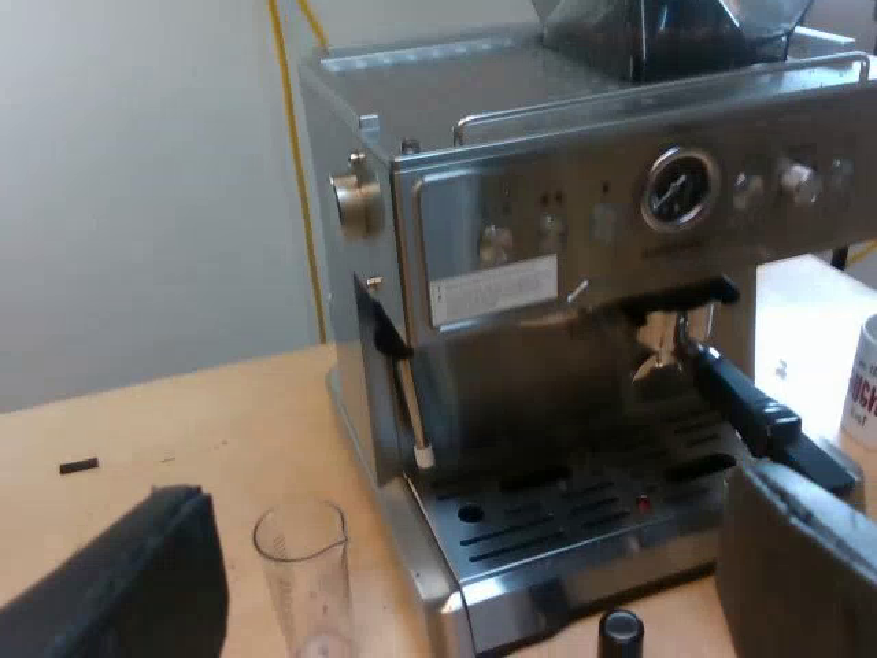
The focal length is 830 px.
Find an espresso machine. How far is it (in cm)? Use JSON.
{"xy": [552, 222], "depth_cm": 41.0}
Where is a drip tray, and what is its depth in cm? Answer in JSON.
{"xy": [635, 476], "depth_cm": 58.2}
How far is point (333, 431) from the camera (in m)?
0.74
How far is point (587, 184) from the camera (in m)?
0.41
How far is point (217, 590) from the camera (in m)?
0.12
